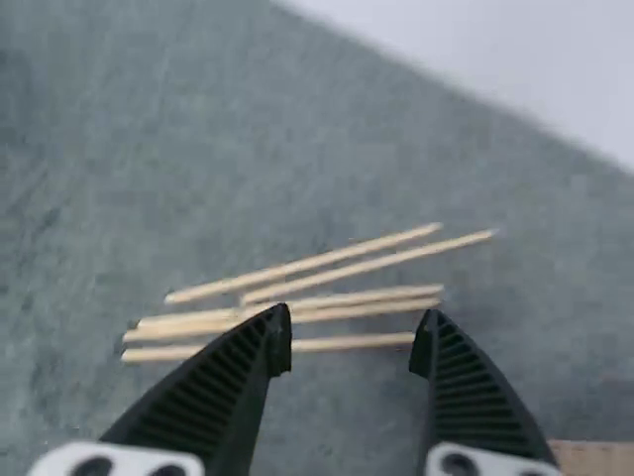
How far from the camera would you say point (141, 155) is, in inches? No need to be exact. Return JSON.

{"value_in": 12}

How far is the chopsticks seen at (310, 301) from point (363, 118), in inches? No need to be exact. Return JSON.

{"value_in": 6}

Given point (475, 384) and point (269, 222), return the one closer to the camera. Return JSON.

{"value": "point (475, 384)"}

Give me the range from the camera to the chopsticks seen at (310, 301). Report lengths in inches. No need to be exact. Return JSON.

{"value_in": 11}

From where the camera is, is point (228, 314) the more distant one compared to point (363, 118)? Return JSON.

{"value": false}

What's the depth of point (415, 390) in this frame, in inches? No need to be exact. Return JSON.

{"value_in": 11}

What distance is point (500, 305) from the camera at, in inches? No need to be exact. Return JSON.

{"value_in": 12}

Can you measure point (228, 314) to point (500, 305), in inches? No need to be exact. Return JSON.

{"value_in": 7}

